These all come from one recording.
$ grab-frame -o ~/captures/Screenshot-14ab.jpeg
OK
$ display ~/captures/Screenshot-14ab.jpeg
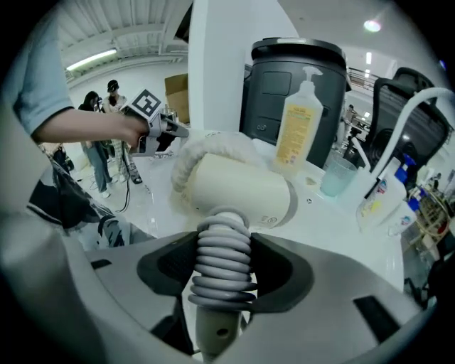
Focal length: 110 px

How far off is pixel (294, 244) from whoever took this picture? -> approximately 7 centimeters
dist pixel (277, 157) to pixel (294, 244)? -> approximately 31 centimeters
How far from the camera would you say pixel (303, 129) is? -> approximately 23 centimeters
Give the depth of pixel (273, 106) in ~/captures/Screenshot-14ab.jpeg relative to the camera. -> approximately 47 centimeters
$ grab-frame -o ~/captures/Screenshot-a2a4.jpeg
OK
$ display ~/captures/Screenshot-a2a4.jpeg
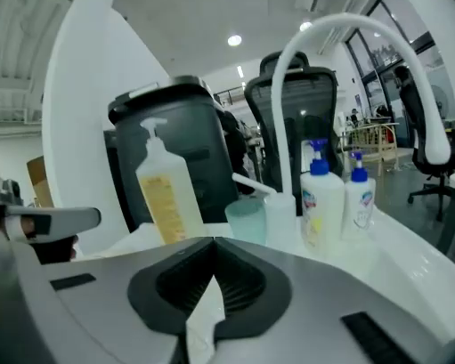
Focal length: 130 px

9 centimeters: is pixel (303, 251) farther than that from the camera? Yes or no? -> yes
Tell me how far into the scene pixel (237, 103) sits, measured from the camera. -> approximately 483 centimeters
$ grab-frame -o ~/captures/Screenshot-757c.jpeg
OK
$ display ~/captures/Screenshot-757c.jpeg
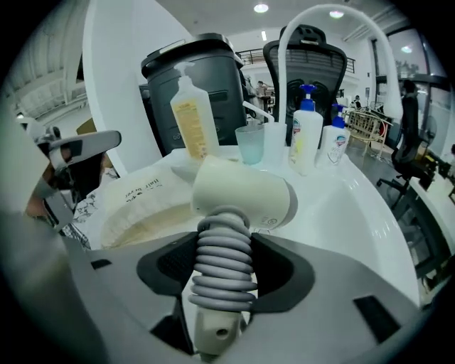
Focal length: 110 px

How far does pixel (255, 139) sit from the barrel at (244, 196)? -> approximately 20 centimeters
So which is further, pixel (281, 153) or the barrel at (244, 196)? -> pixel (281, 153)
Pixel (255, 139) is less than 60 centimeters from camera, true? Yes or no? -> yes
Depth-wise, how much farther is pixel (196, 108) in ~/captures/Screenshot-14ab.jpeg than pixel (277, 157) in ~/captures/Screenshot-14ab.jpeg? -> approximately 19 centimeters
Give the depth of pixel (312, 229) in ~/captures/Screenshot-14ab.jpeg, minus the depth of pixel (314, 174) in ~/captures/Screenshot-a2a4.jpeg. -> 4 centimeters
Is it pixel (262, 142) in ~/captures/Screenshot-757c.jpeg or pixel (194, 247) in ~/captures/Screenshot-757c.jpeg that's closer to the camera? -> pixel (194, 247) in ~/captures/Screenshot-757c.jpeg
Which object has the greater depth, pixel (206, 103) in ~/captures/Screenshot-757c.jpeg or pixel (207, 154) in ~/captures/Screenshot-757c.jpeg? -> pixel (207, 154) in ~/captures/Screenshot-757c.jpeg
